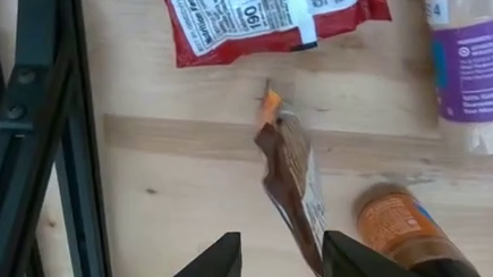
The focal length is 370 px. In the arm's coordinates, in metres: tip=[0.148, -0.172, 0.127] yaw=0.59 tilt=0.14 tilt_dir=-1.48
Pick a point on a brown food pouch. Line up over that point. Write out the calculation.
Brown food pouch: at (290, 186)
Spot straight below the gripper: (278, 193)
Error right in the image ≈ 0.004 m
Error up in the image ≈ 0.003 m
Image right, in the arm's axes = (cos(yaw), sin(yaw)) = (cos(0.59), sin(0.59)) = (0.831, 0.556)
Image up, in the arm's axes = (-sin(yaw), cos(yaw)) = (-0.556, 0.831)
Move = error right × image right + error up × image up = 0.004 × (0.831, 0.556) + 0.003 × (-0.556, 0.831) = (0.002, 0.005) m
Goal = tip + move = (0.148, -0.172) + (0.002, 0.005) = (0.150, -0.167) m
Length of the move = √(0.002² + 0.005²) = 0.005 m
Lined up before the move (within 0.02 m)? 0.005 < 0.02, so yes
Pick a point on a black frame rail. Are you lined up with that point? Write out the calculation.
Black frame rail: at (50, 141)
Spot straight below the gripper: (278, 193)
Error right in the image ≈ -0.118 m
Error up in the image ≈ -0.002 m
Image right, in the arm's axes = (cos(yaw), sin(yaw)) = (cos(0.59), sin(0.59)) = (0.831, 0.556)
Image up, in the arm's axes = (-sin(yaw), cos(yaw)) = (-0.556, 0.831)
Move = error right × image right + error up × image up = -0.118 × (0.831, 0.556) + (-0.002) × (-0.556, 0.831) = (-0.097, -0.067) m
Goal = tip + move = (0.148, -0.172) + (-0.097, -0.067) = (0.051, -0.239) m
Length of the move = √((-0.097)² + (-0.067)²) = 0.118 m
Lined up (within 0.02 m)? 0.118 ≥ 0.02, so no
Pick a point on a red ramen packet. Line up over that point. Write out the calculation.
Red ramen packet: at (270, 11)
Spot straight below the gripper: (278, 193)
Error right in the image ≈ -0.006 m
Error up in the image ≈ 0.058 m
Image right, in the arm's axes = (cos(yaw), sin(yaw)) = (cos(0.59), sin(0.59)) = (0.831, 0.556)
Image up, in the arm's axes = (-sin(yaw), cos(yaw)) = (-0.556, 0.831)
Move = error right × image right + error up × image up = -0.006 × (0.831, 0.556) + 0.058 × (-0.556, 0.831) = (-0.037, 0.045) m
Goal = tip + move = (0.148, -0.172) + (-0.037, 0.045) = (0.111, -0.127) m
Length of the move = √((-0.037)² + 0.045²) = 0.058 m
Lined up before the move (within 0.02 m)? 0.058 ≥ 0.02, so no
